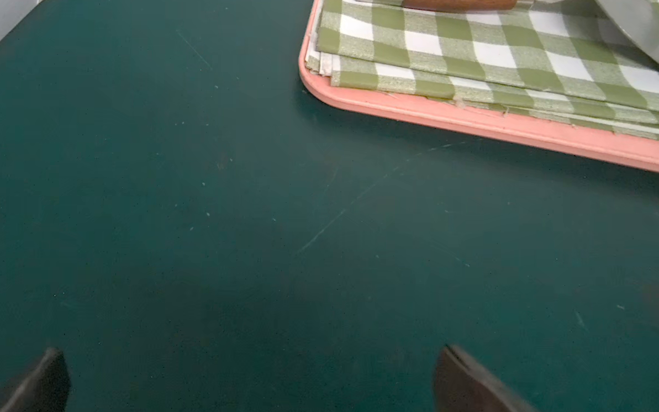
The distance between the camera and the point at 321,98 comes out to twenty-three centimetres.
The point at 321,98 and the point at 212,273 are twelve centimetres apart.
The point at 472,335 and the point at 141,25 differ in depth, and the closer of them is the point at 472,335.
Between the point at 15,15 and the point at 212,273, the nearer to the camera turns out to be the point at 212,273.
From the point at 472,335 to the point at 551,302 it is four centimetres.
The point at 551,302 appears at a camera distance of twenty centimetres.
